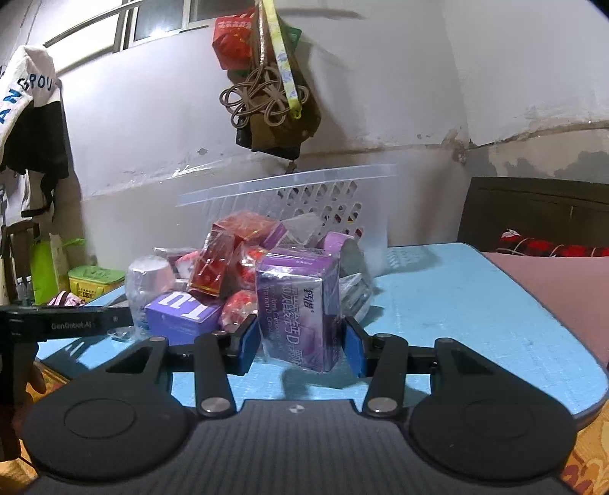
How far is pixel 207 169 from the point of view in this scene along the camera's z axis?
3.397 feet

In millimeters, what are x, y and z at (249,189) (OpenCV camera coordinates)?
(-57, -71, 304)

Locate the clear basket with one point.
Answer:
(289, 182)

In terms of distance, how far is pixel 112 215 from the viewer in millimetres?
1021

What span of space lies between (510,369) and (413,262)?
24.0 cm

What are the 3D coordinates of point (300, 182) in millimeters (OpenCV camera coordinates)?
(0, -76, 290)

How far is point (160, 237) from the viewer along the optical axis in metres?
1.066

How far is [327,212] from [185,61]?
1.125m

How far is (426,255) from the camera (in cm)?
38.0

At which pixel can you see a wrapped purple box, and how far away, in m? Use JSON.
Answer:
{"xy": [298, 309], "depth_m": 0.118}

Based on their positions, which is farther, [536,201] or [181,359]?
[536,201]

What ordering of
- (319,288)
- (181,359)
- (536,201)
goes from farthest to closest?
(536,201), (319,288), (181,359)

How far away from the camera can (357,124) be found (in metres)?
1.057

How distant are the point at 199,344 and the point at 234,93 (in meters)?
1.032

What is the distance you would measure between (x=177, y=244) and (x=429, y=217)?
3.557ft

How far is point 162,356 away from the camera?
0.078 metres

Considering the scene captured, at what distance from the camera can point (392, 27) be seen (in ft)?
3.152

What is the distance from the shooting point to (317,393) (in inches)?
5.92

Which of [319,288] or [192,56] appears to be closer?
[319,288]
